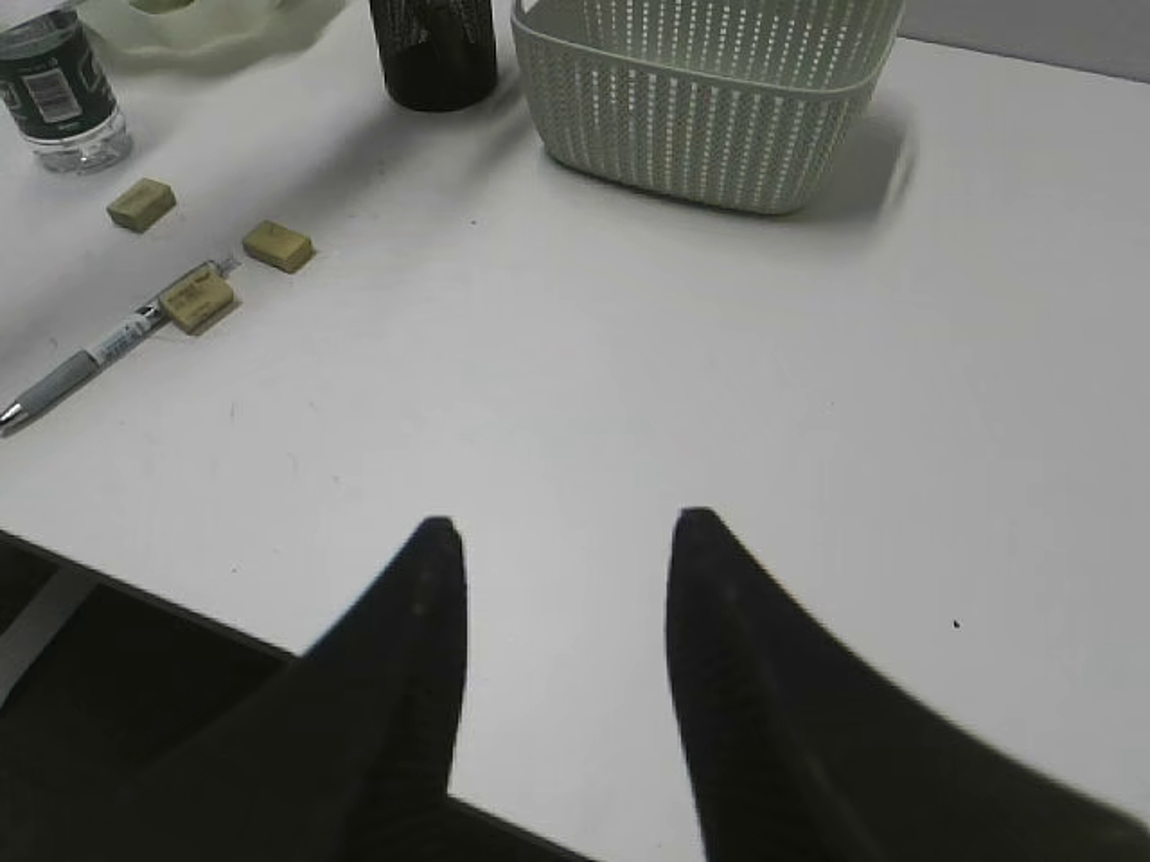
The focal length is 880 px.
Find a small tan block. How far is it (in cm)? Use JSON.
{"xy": [277, 246], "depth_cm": 48.6}
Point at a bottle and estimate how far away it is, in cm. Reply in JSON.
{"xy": [58, 97], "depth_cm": 51.4}
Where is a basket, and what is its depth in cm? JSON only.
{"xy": [725, 103], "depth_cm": 44.6}
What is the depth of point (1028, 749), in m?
0.317
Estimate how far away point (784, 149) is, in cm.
45.9
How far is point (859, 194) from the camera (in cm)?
51.4
